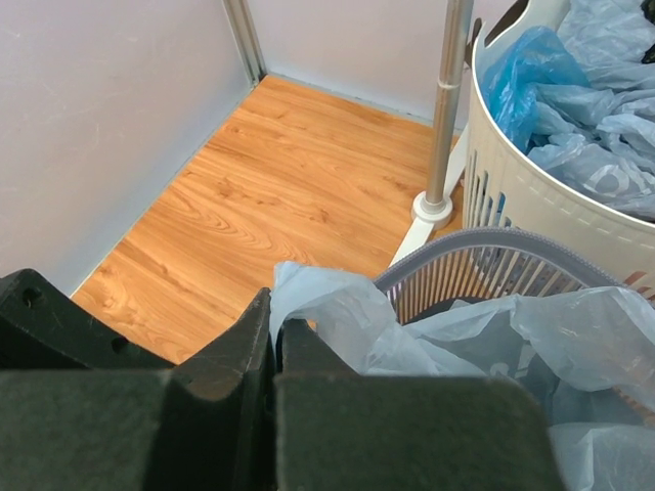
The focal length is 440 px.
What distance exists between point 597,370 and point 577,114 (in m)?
0.311

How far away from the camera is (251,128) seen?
0.824 m

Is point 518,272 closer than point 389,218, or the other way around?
point 518,272

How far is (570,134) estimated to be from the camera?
0.437 m

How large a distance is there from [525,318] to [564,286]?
0.246ft

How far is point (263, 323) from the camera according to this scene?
0.109m

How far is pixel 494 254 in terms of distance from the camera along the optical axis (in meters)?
0.343

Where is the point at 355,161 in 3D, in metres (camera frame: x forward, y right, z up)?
(0.754, 0.046, 0.144)

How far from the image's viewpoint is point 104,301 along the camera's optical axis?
674 millimetres

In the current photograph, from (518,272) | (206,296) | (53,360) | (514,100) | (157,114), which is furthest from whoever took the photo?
(157,114)

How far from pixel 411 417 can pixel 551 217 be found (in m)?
0.373

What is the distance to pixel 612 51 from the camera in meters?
0.455

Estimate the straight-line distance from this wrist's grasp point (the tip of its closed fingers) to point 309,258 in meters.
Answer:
0.524

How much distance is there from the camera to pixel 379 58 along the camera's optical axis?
73.9cm

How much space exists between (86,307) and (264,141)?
1.363 ft

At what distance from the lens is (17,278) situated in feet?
0.423

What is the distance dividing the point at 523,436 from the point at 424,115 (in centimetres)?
79.5

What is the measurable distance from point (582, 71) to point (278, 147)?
1.568ft

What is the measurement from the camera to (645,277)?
361 millimetres

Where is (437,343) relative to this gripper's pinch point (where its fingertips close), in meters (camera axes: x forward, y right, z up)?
(0.161, 0.092, -0.048)

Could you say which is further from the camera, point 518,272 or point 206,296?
point 206,296

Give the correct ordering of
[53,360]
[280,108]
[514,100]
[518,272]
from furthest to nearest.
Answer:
1. [280,108]
2. [514,100]
3. [518,272]
4. [53,360]

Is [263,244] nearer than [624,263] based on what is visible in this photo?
No

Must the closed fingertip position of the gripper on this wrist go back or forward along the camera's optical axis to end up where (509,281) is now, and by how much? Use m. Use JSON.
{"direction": "forward", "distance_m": 0.217}

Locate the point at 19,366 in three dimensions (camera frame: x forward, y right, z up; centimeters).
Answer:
(12.9, -9.5, -3.8)

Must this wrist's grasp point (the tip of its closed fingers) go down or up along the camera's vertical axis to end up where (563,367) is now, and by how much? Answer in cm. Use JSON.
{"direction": "down", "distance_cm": 5.5}

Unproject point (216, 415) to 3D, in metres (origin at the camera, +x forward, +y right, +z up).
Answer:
(0.043, -0.011, -0.017)
